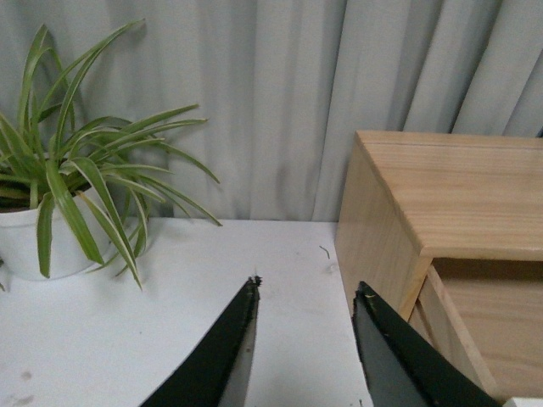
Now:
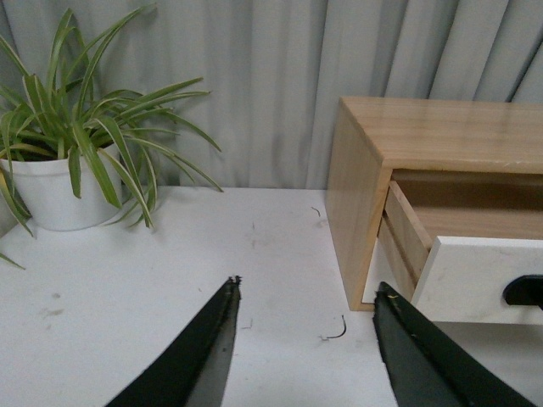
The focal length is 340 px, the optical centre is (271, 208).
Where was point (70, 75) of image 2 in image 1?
[47, 101]
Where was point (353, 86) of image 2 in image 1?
[370, 116]
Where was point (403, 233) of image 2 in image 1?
[450, 351]
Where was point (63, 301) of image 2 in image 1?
[34, 383]
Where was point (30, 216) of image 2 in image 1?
[2, 262]
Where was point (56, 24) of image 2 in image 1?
[28, 43]
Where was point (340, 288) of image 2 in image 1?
[356, 360]
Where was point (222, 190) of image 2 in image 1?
[220, 223]
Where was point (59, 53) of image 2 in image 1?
[33, 78]
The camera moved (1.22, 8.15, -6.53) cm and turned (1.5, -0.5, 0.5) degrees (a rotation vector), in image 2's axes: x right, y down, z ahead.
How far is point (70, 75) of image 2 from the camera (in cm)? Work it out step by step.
In image 1: (47, 101)
Lens distortion: small
Corrected for the turn = (47, 101) rotated by (-1.5, 0.5, -0.5) degrees = (52, 113)
Disparity in y = 113 - 75 = 38 px
Pixels from centre = 113 - 208 = -95 px
Depth = (focal length * move down - pixels from centre * move ahead) / disparity = (340 * 8.15 - (-95) * (-6.53)) / 38 = (2771 - 620.35) / 38 = 2150.65 / 38 = 56.6 cm
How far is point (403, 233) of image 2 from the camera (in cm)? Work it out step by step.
In image 1: (450, 351)
Lens distortion: small
Corrected for the turn = (450, 351) rotated by (-1.5, 0.5, -0.5) degrees = (457, 361)
Disparity in y = 361 - 233 = 128 px
Pixels from centre = 361 - 208 = 153 px
Depth = (focal length * move down - pixels from centre * move ahead) / disparity = (340 * 8.15 - 153 * (-6.53)) / 128 = (2771 - (-999.09)) / 128 = 3770.09 / 128 = 29.5 cm
